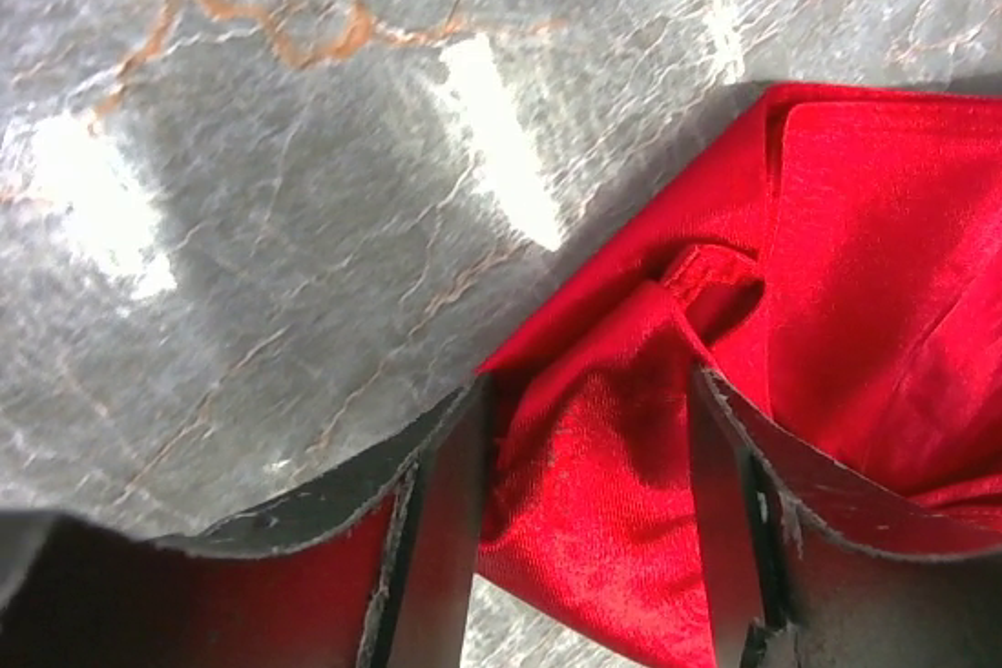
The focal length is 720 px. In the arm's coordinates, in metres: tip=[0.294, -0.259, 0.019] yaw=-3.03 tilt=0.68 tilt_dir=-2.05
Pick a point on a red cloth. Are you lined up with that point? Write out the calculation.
Red cloth: at (902, 267)
Where the gripper would land if lowered vertically: (582, 384)
Offset right in the picture ≈ 0.092 m
Offset up in the picture ≈ 0.014 m
Picture right, in the arm's axes = (cos(yaw), sin(yaw)) = (cos(-3.03), sin(-3.03)) = (-0.994, -0.111)
Picture up, in the arm's axes = (-sin(yaw), cos(yaw)) = (0.111, -0.994)
Move = offset right × picture right + offset up × picture up = 0.092 × (-0.994, -0.111) + 0.014 × (0.111, -0.994) = (-0.090, -0.024) m
New position = tip + move = (0.294, -0.259) + (-0.090, -0.024) = (0.204, -0.283) m
Length of the move = √((-0.090)² + (-0.024)²) = 0.093 m
Lined up (within 0.02 m)? 0.093 ≥ 0.02, so no
